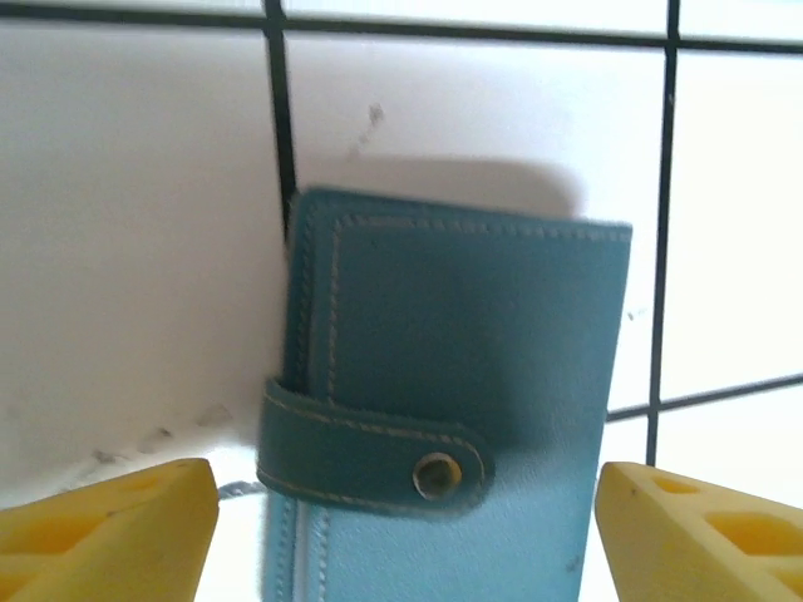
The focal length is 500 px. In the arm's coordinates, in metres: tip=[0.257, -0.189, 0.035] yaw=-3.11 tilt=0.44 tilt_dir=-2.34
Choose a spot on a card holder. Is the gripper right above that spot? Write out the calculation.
Card holder: at (458, 339)
Where the gripper would land: (399, 474)
Error right in the picture ≈ 0.014 m
Error up in the picture ≈ 0.026 m
Picture right, in the arm's axes = (cos(yaw), sin(yaw)) = (cos(-3.11), sin(-3.11)) = (-1.000, -0.032)
Picture up, in the arm's axes = (-sin(yaw), cos(yaw)) = (0.032, -1.000)
Move = error right × picture right + error up × picture up = 0.014 × (-1.000, -0.032) + 0.026 × (0.032, -1.000) = (-0.013, -0.026) m
Goal = tip + move = (0.257, -0.189) + (-0.013, -0.026) = (0.244, -0.215) m
Distance to move = √((-0.013)² + (-0.026)²) = 0.029 m
Lined up (within 0.02 m)? 0.029 ≥ 0.02, so no
